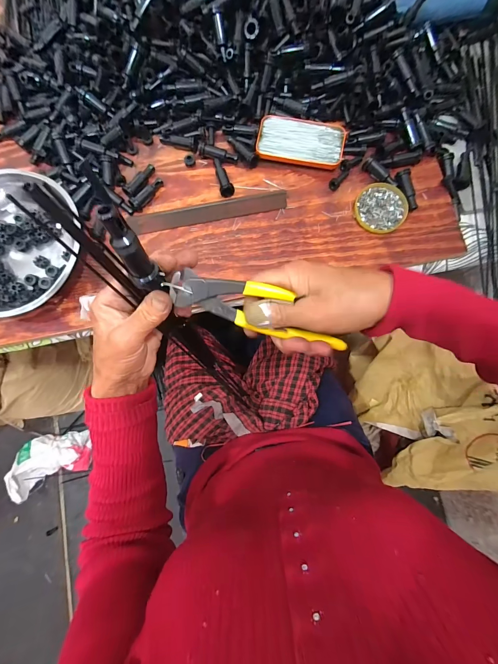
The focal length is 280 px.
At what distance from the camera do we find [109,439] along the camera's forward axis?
298 millimetres

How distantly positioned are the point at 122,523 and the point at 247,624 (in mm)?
194

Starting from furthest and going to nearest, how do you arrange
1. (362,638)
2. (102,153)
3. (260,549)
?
(102,153), (260,549), (362,638)

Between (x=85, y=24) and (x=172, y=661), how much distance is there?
82.9 centimetres

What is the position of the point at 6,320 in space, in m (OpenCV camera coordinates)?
(-0.394, -0.018, 0.461)

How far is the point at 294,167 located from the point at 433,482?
0.759 m

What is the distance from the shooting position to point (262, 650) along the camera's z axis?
16.0 cm

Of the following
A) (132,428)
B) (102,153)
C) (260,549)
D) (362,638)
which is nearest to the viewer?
(362,638)

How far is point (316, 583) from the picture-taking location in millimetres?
189

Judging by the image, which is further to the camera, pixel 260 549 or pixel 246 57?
pixel 246 57

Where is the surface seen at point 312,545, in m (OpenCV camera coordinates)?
(0.048, 0.162, 0.216)

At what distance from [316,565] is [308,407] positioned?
0.352 meters

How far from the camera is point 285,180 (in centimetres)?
49.5

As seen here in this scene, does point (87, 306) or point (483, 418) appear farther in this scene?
point (483, 418)

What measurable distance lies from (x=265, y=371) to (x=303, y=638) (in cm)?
44.4

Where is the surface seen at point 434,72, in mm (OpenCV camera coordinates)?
(336, -469, 514)

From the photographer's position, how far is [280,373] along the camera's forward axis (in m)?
0.575

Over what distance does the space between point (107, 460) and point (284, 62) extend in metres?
0.671

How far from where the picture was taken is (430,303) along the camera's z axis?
0.688 ft

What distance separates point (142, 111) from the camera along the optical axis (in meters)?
0.485

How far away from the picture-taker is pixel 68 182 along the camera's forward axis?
0.474 metres

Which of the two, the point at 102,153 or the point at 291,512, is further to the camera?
the point at 102,153

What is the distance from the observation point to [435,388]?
67.6cm
